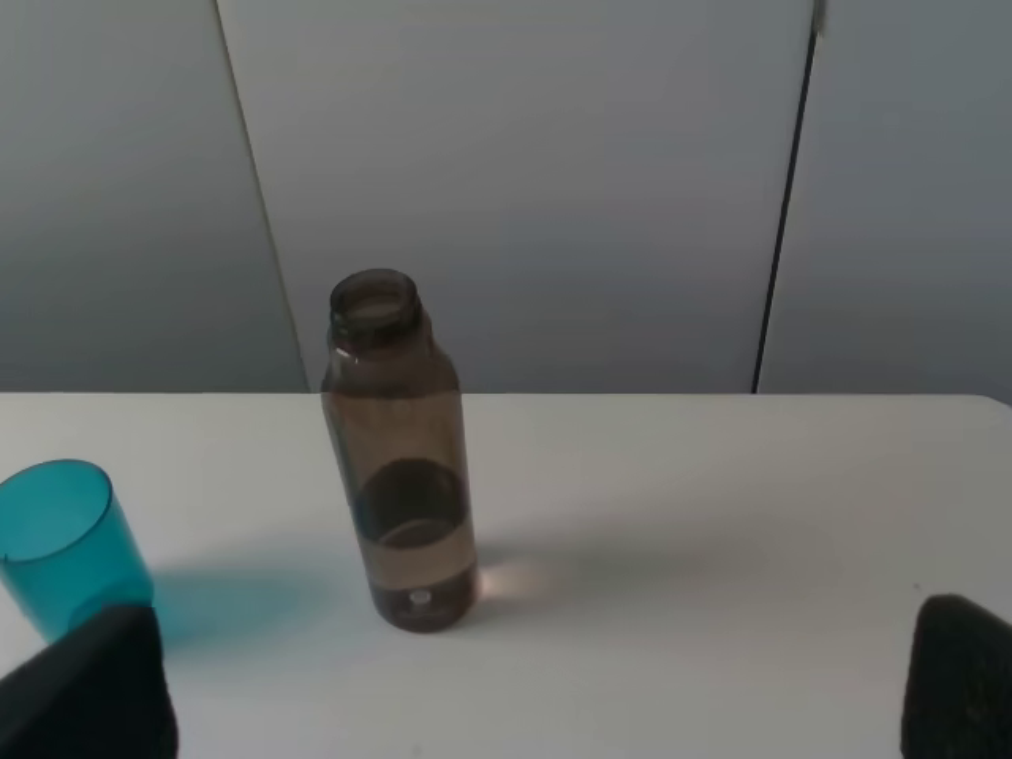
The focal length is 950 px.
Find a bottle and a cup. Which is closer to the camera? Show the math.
Bottle: pixel (391, 386), depth ≈ 41.6 cm
Cup: pixel (71, 562), depth ≈ 46.8 cm
Depths: 41.6 < 46.8
Answer: bottle
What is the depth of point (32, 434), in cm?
66.0
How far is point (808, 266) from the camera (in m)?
0.761
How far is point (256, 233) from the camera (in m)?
0.779
